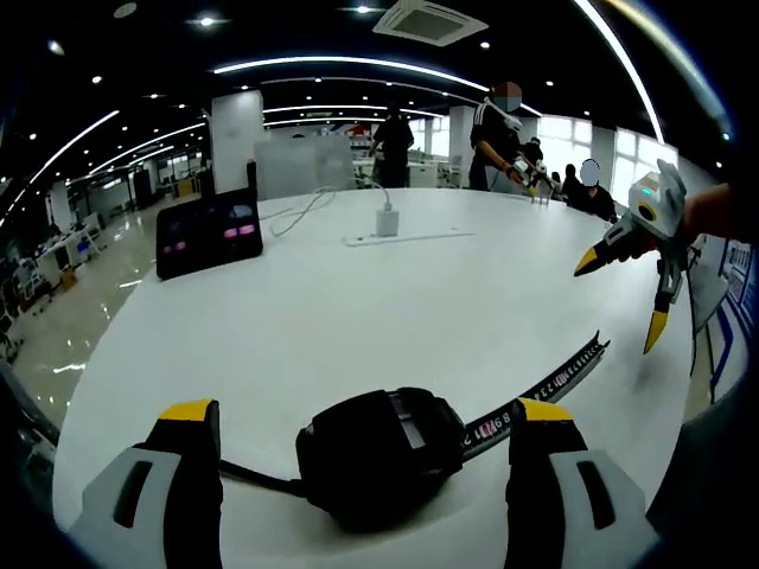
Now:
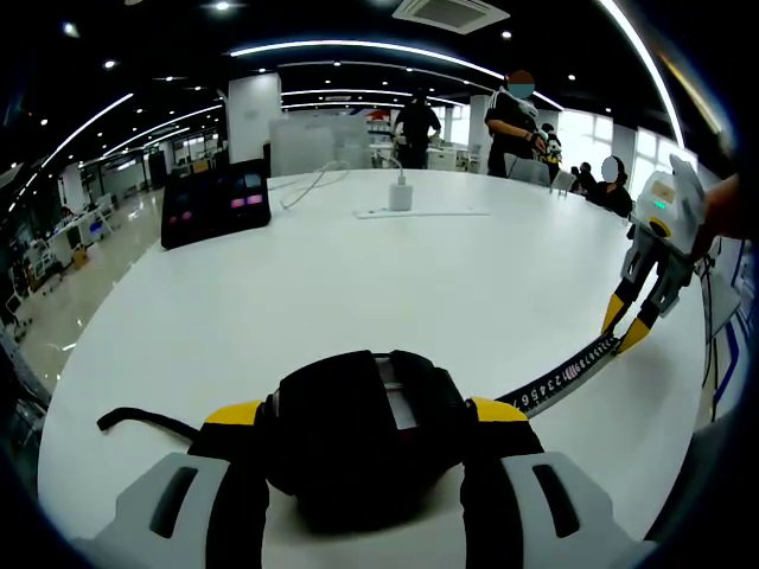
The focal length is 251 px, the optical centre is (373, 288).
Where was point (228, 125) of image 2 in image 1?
[211, 143]
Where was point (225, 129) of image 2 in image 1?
[209, 148]
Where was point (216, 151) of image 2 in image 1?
[199, 170]
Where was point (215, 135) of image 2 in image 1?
[198, 154]
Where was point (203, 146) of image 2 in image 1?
[186, 165]
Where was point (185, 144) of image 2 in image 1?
[169, 162]
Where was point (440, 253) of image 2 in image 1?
[428, 278]
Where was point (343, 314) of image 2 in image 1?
[344, 345]
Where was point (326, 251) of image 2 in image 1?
[321, 282]
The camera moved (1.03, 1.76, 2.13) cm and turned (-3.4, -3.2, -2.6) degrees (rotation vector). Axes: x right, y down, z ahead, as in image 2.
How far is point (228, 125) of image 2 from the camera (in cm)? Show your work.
Same point in image 1: (211, 143)
Lens distortion: too large to triangulate
Depth ≈ 351.2 cm
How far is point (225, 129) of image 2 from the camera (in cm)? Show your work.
Same point in image 1: (209, 148)
Lens distortion: too large to triangulate
Depth ≈ 371.1 cm
